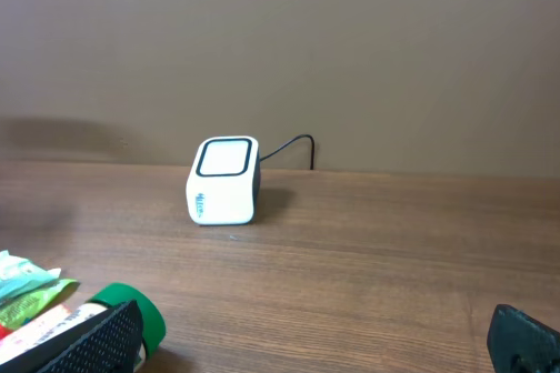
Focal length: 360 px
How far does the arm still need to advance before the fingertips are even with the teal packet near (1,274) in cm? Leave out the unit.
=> 21.0
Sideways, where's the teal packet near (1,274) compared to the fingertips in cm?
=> 31.1 to the left
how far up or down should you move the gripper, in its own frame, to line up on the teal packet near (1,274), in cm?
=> 15.2 down
